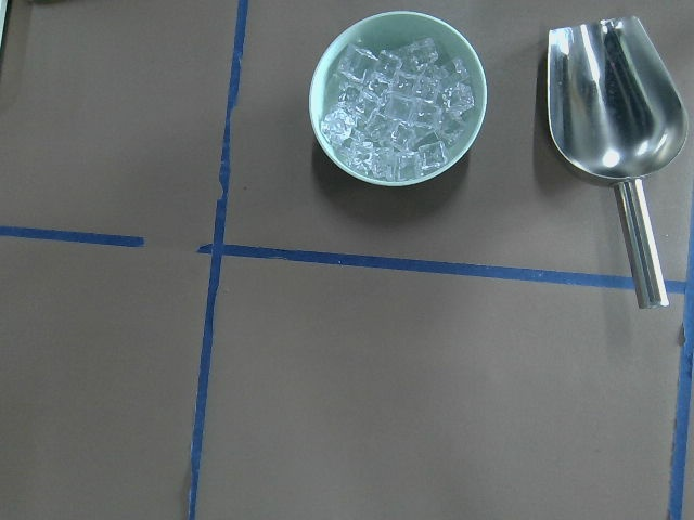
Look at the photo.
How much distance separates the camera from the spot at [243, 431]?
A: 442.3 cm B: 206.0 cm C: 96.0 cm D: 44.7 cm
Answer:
D
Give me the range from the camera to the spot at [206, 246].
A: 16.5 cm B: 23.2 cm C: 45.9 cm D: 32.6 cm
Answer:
C
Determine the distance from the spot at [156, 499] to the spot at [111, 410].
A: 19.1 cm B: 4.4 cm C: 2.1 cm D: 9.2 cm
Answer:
D
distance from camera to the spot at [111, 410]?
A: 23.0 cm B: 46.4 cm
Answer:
B
